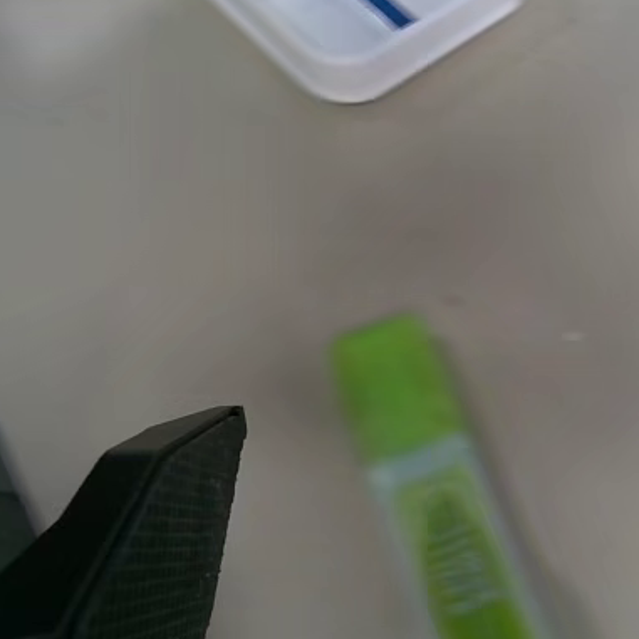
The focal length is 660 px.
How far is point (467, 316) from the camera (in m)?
0.179
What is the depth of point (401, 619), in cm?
14.5
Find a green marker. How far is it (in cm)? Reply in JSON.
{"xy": [425, 475], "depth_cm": 16.1}
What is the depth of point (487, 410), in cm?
16.7
